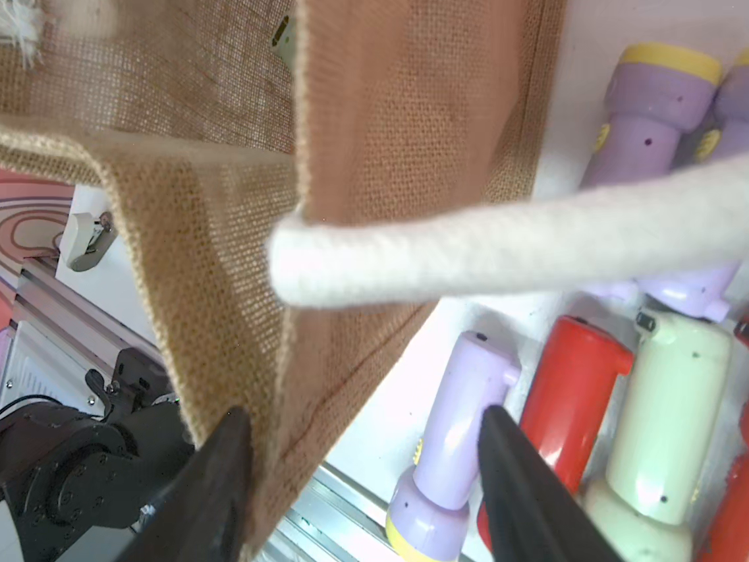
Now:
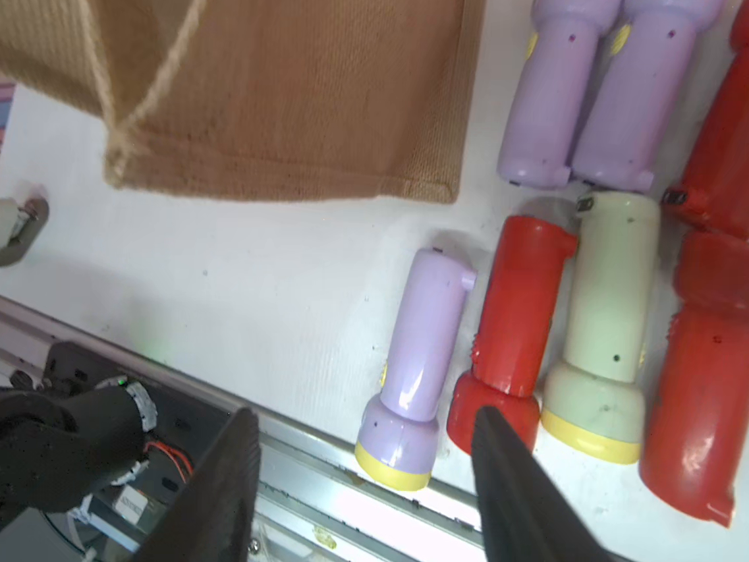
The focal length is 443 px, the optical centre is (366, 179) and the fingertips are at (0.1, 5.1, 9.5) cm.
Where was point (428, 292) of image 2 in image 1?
[468, 384]
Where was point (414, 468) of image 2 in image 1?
[440, 556]
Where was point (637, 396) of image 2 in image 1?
[684, 540]
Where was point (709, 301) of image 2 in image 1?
out of view
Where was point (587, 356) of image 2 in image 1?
[632, 488]
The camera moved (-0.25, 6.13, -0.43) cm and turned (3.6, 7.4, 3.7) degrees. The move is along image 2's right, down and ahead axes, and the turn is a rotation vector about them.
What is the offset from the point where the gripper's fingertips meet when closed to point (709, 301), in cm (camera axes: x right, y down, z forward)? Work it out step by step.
Match in image 1: out of view, so can't triangulate
Depth by eye ≈ 20.9 cm
Right of the camera ≈ 16.2 cm
Down from the camera ≈ 5.4 cm
From the fingertips = (right, down, depth) - fingertips = (16.2, 5.4, 20.9) - (0.1, 5.1, 9.5) = (16.1, 0.3, 11.4) cm
Would closing now pinch that exact spot? no
